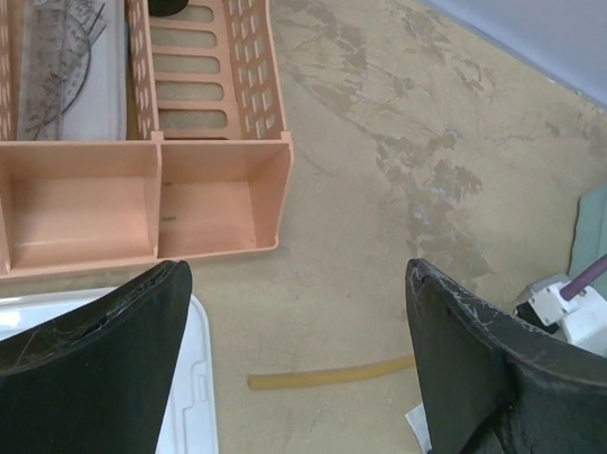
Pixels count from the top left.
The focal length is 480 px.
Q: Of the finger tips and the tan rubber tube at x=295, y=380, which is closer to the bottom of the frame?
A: The tan rubber tube at x=295, y=380
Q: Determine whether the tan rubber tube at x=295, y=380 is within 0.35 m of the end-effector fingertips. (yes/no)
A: Yes
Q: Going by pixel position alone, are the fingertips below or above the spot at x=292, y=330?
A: Above
